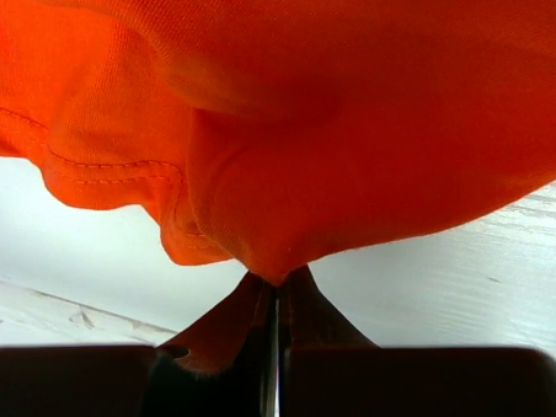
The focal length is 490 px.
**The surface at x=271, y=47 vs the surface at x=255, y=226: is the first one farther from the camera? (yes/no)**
no

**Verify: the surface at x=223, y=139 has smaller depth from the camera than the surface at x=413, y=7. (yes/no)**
no

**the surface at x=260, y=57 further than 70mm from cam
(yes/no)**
yes

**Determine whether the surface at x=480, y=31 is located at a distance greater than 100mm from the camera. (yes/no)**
no

